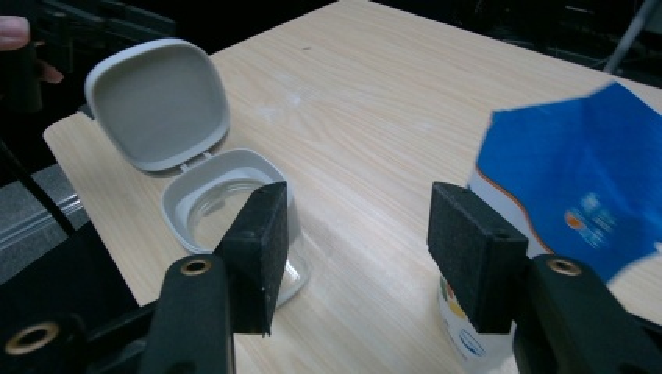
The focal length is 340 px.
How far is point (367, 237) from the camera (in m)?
0.304
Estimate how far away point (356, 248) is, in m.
0.297
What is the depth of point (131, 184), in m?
0.367
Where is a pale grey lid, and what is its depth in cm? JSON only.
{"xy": [155, 92], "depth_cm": 20.3}
